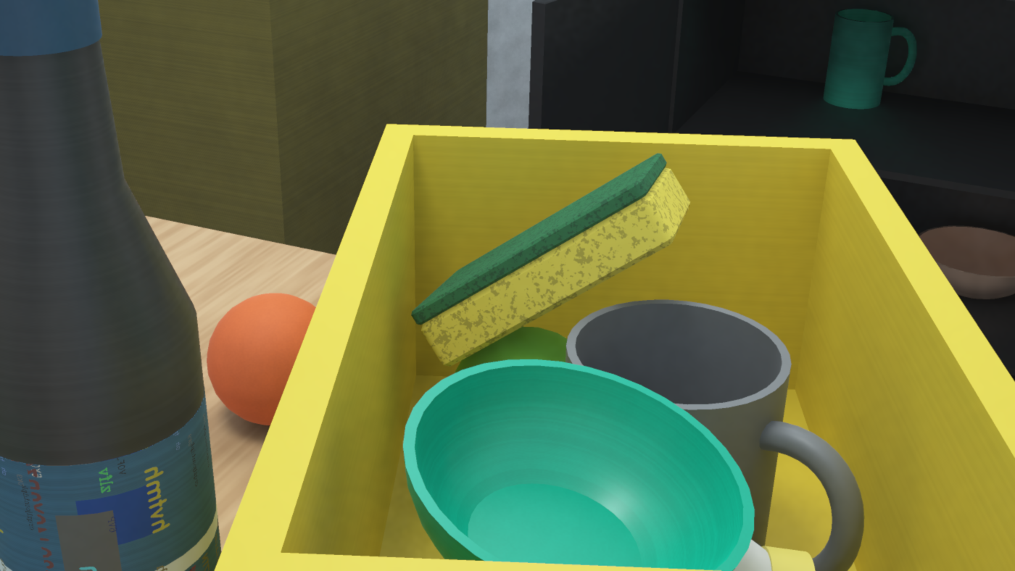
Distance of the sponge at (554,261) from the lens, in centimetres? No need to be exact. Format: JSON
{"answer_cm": 43}

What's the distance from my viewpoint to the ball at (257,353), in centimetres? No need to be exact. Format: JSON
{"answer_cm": 49}

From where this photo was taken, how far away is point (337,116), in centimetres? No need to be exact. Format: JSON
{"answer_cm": 146}

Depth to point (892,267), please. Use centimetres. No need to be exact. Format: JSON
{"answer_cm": 41}

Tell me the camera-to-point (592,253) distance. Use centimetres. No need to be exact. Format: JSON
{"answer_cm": 43}

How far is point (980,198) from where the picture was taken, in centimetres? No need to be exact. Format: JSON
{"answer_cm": 154}

